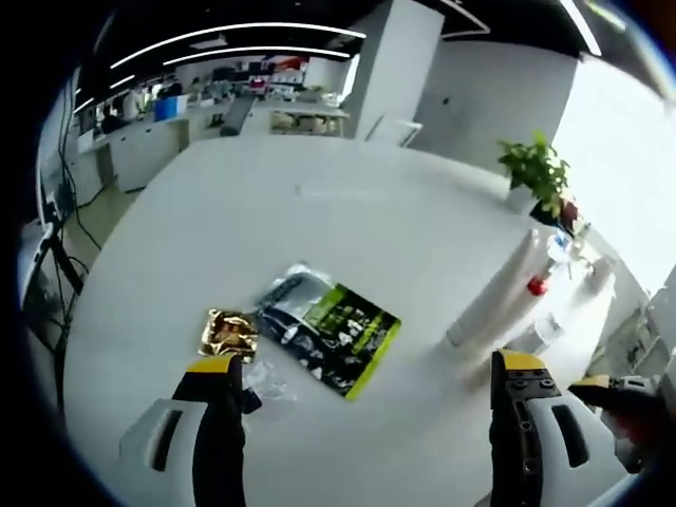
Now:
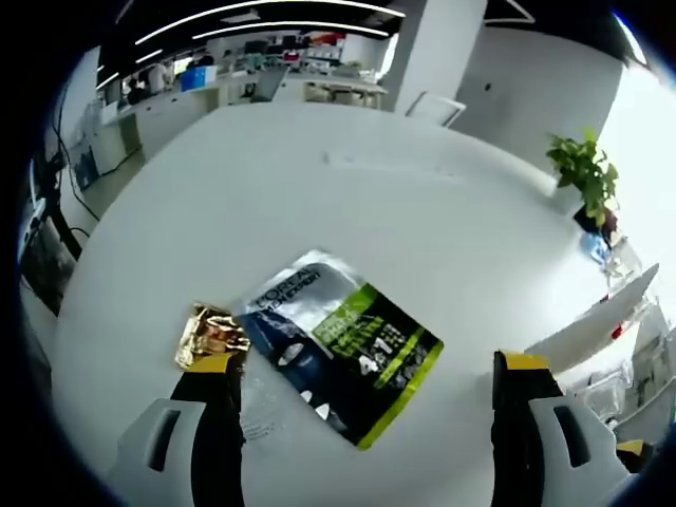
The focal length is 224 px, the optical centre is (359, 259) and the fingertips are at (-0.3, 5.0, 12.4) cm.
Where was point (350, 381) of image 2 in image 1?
[333, 350]
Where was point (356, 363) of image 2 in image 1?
[336, 337]
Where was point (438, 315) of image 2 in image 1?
[401, 301]
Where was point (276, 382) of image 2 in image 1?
[280, 355]
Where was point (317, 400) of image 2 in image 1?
[312, 365]
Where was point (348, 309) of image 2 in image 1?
[326, 302]
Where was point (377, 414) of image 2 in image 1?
[358, 373]
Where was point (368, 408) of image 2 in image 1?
[349, 369]
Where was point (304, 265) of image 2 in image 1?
[291, 275]
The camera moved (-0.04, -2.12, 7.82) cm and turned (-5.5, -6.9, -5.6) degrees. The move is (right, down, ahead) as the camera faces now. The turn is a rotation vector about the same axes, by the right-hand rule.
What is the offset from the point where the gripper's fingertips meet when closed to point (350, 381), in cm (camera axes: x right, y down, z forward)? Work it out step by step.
Same point in image 1: (333, 350)
Lens distortion: too large to triangulate
Depth by eye ≈ 15.2 cm
Right of the camera ≈ -0.7 cm
Down from the camera ≈ 9.3 cm
From the fingertips = (right, down, depth) - fingertips = (-0.7, 9.3, 15.2) - (-0.3, 5.0, 12.4) = (-0.4, 4.3, 2.8) cm
Would closing now pinch that exact spot? no
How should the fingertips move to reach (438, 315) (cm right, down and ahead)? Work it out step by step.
Same point in image 1: (401, 301)
Lens distortion: too large to triangulate
Depth by eye ≈ 20.8 cm
Right of the camera ≈ 7.8 cm
Down from the camera ≈ 5.5 cm
From the fingertips = (right, down, depth) - fingertips = (7.8, 5.5, 20.8) - (-0.3, 5.0, 12.4) = (8.1, 0.5, 8.4) cm
Would closing now pinch that exact spot? no
